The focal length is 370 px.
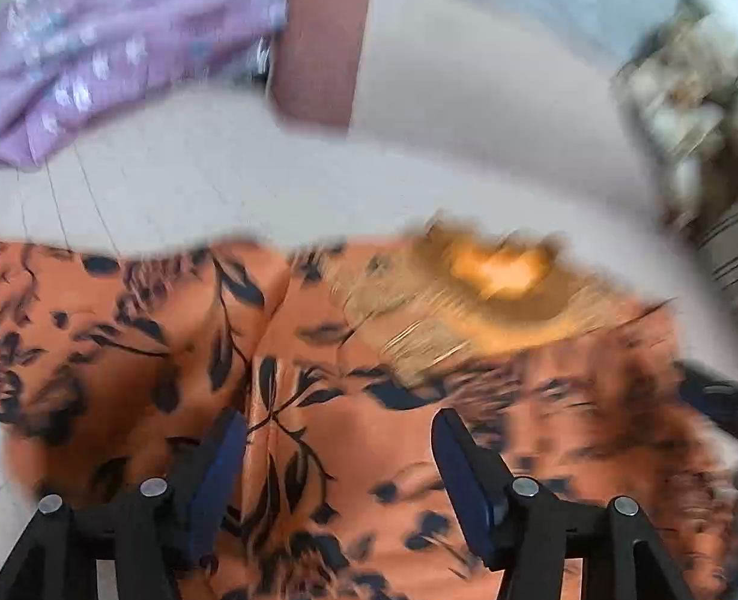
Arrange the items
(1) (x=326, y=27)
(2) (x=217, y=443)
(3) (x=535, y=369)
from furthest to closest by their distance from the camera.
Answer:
(1) (x=326, y=27) → (3) (x=535, y=369) → (2) (x=217, y=443)

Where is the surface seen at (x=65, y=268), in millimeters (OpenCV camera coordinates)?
(-218, -25, 201)

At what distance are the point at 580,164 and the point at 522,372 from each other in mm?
376

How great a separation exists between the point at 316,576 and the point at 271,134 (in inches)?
15.17

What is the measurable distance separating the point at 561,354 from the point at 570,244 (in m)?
0.167

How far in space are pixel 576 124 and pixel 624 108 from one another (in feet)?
0.390

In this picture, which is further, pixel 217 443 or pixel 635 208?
pixel 635 208

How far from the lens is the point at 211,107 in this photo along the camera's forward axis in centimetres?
36.6

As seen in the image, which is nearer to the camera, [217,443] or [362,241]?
[217,443]

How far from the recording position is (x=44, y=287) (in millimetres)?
187

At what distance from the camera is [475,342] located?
0.263m

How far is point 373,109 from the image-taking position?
402 millimetres

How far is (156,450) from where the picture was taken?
153mm

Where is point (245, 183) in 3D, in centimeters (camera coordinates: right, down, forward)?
(-10.6, -10.3, 30.1)

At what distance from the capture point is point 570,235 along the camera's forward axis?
0.385m

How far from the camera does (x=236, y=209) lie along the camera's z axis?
28.0 centimetres

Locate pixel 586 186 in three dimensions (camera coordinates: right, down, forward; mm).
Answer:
(327, -170, 466)

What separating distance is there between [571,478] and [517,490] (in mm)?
173

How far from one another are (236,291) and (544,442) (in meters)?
0.219

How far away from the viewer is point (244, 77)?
0.399 meters

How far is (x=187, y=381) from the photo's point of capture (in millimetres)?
180

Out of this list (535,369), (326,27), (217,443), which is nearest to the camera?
(217,443)
